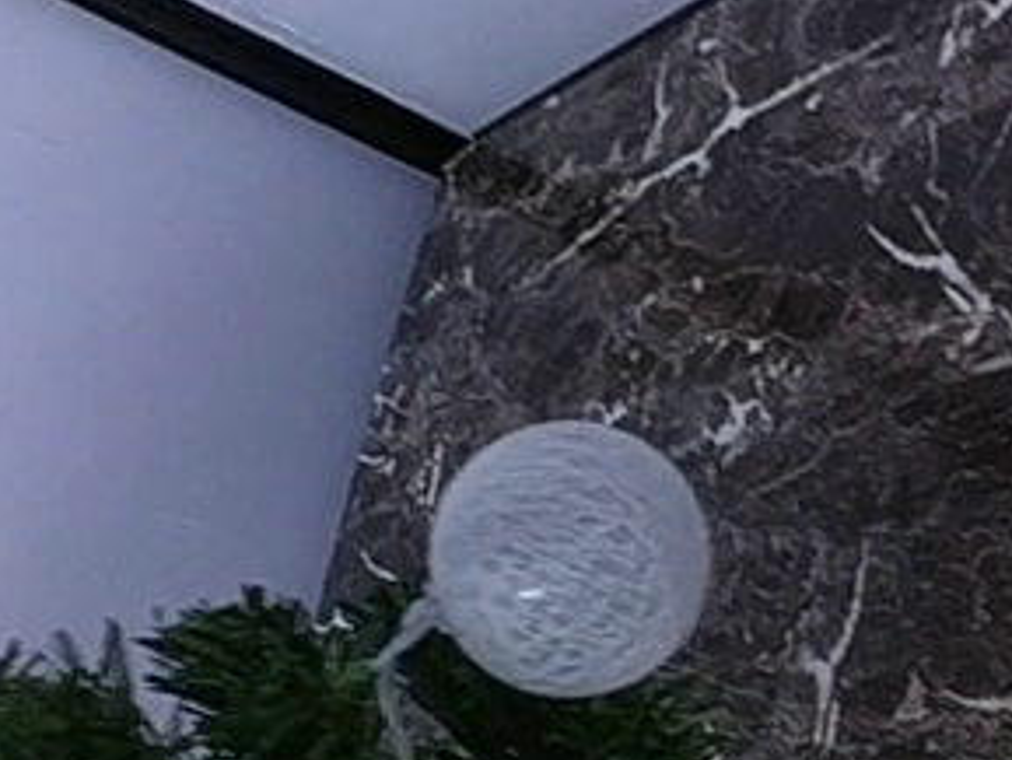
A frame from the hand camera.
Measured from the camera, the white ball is 20.1 cm away.
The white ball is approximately 4.9 cm in width.
